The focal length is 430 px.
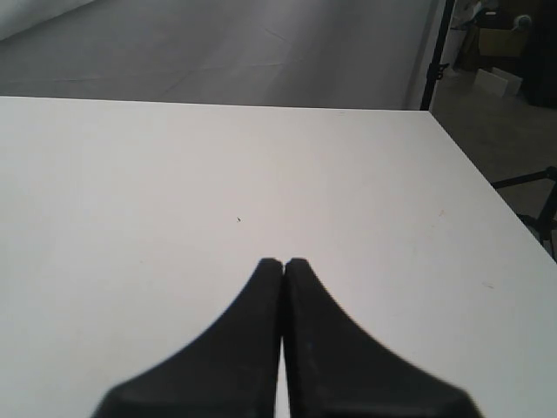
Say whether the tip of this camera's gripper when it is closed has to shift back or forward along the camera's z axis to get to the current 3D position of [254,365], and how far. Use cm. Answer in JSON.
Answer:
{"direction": "back", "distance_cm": 5.5}

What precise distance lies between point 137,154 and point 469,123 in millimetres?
2302

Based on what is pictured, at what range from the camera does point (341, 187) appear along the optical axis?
494mm

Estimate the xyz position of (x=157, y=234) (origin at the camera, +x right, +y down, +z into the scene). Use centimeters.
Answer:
(-11.4, 4.1, 40.6)

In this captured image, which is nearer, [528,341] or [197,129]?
[528,341]

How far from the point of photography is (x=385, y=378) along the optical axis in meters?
0.06

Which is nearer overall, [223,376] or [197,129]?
[223,376]

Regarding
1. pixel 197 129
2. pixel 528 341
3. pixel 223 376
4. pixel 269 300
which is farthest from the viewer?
pixel 197 129

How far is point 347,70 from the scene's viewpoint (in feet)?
3.79

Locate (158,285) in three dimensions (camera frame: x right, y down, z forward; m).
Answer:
(-0.097, 0.077, 0.353)

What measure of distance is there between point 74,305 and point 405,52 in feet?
3.38

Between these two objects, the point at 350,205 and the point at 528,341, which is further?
the point at 350,205

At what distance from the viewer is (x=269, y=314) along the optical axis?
8.5 cm

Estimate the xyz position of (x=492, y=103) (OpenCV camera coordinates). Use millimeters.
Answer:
(1345, -555, 2715)

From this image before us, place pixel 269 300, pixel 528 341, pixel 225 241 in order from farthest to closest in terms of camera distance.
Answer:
1. pixel 225 241
2. pixel 528 341
3. pixel 269 300

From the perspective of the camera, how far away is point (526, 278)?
388mm

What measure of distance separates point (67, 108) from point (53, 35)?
1.908ft

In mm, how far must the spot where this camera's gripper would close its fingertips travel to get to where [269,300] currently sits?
31

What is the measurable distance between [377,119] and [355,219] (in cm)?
26.5

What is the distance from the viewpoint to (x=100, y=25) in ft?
3.57

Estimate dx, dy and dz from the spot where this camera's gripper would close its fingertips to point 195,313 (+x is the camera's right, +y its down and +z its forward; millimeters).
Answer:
(-65, 60, 211)

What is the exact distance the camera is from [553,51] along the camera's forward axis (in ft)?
8.64

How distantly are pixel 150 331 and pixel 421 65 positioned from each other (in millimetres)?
1026

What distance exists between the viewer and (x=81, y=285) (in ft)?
1.14

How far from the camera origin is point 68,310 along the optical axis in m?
0.33

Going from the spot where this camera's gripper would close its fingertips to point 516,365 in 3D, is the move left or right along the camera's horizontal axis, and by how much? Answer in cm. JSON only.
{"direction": "right", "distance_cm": 17.1}
